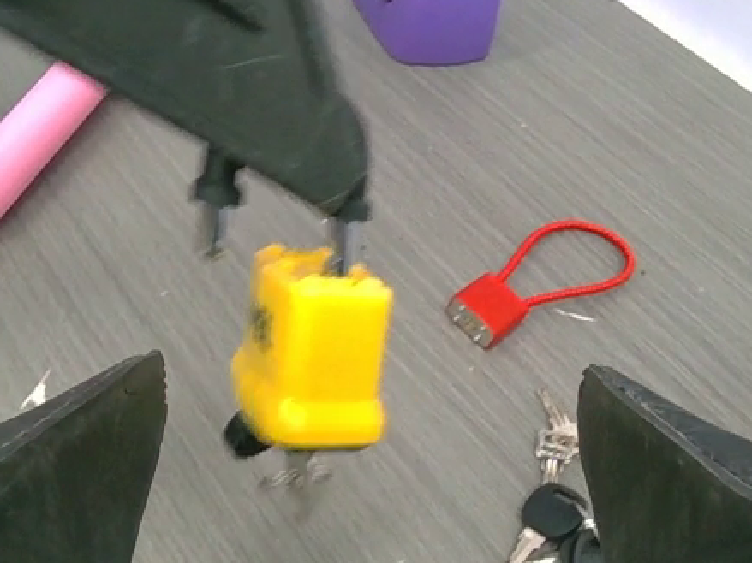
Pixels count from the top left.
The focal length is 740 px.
[request] If the aim is to nudge the thin key near (552, 514) so it ends up further from the yellow padlock, should the gripper contact the thin key near (552, 514) on its left or right side from the camera's perspective?
[reply] Left.
[request] If pixels are streamed from the bottom row upward, does the yellow padlock arrive after the thin key near (552, 514)?
[reply] Yes.
[request] If you edit the photo so the thin key near (552, 514) and the yellow padlock trade places, would the yellow padlock then be on the right or left of the thin key near (552, 514)?
[reply] Right.
[request] Would the thin key near (552, 514) need a longer hook than the yellow padlock to pull it in to the camera?
[reply] Yes.
[request] With pixel rows counted downward from the top edge, which has the smaller row number, the yellow padlock or the thin key near (552, 514)?
[reply] The yellow padlock.
